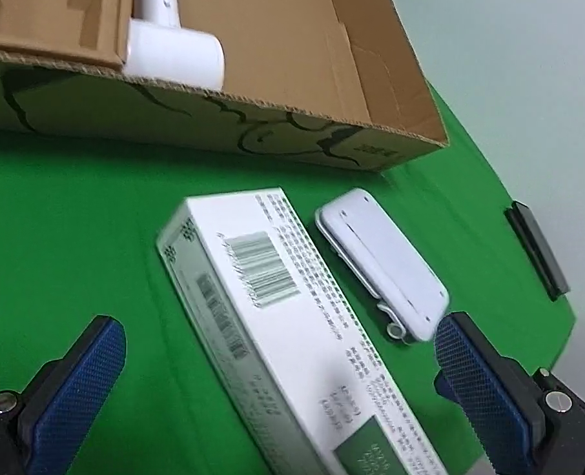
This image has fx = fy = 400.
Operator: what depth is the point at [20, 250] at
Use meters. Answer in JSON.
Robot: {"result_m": 0.141}
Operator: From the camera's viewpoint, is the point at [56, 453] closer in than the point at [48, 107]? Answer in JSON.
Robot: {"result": true}
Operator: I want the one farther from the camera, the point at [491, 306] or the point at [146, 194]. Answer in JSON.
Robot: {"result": "point at [491, 306]"}
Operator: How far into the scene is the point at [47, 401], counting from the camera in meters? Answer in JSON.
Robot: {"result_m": 0.066}
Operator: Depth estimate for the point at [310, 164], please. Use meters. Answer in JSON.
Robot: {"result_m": 0.296}
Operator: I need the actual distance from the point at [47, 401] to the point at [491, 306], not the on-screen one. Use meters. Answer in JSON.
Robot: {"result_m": 0.387}
